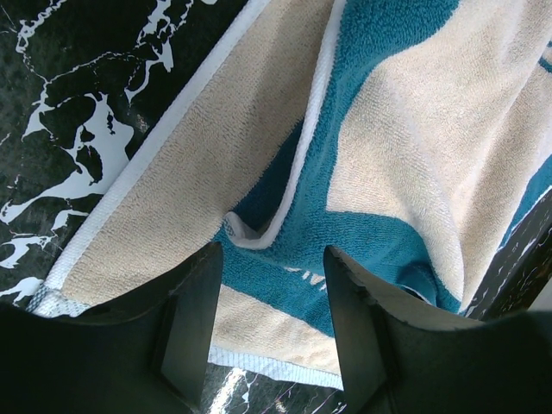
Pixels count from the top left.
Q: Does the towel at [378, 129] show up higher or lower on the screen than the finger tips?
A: Higher.
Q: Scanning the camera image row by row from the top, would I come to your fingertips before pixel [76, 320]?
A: Yes.
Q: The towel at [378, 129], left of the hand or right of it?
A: Right.
